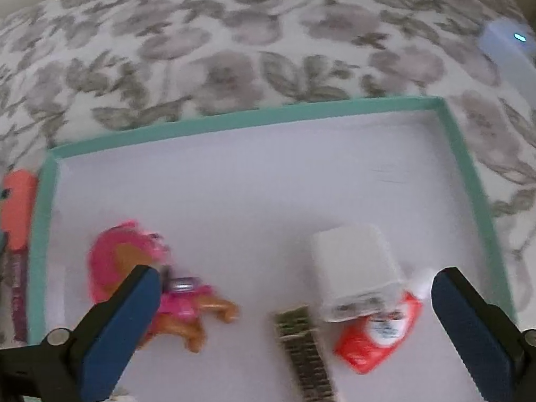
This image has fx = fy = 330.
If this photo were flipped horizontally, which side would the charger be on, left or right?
left

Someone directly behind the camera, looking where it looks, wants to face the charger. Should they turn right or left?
right

